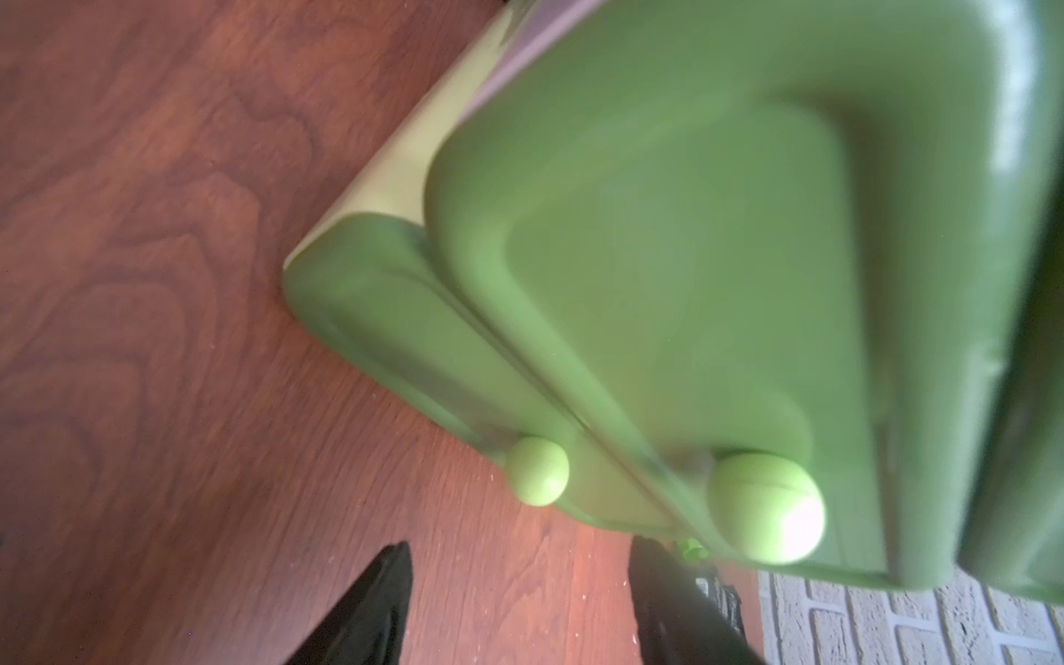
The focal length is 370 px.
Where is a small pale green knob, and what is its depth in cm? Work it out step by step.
Location: (766, 502)
Endpoints: (766, 454), (766, 564)
Size in pixels = 564 - 454 = 110 px
Physical size ≈ 2.3 cm
Depth = focal length · physical size / size in pixels = 370 · 2.3 / 110 = 7.7 cm
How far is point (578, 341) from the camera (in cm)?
7.1
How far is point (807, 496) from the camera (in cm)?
7.8
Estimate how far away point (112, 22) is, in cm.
9.7
